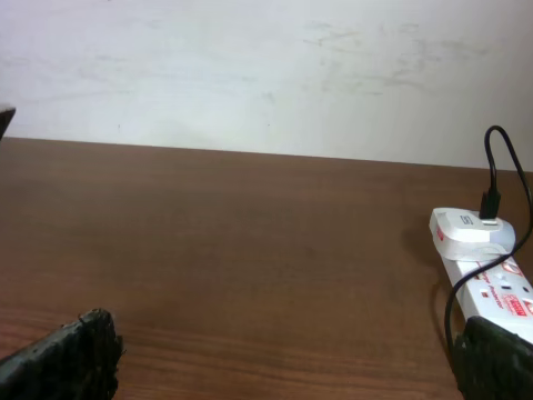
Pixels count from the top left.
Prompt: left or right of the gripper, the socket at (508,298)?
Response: right

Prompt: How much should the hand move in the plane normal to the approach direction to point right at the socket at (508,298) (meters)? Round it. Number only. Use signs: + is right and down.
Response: [0.18, 0.13]

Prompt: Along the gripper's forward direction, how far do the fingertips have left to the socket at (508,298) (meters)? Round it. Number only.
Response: 0.17

